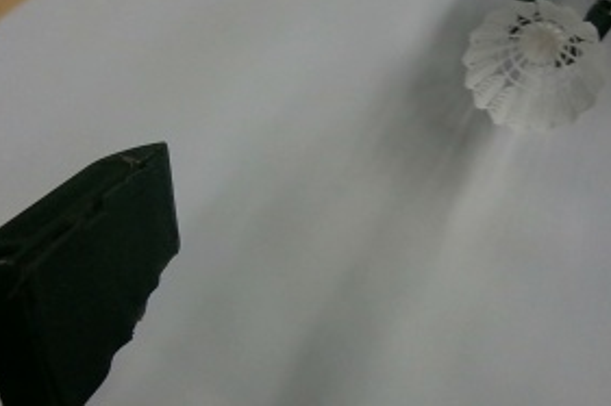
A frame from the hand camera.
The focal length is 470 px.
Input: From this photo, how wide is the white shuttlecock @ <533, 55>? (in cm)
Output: roughly 7.0 cm
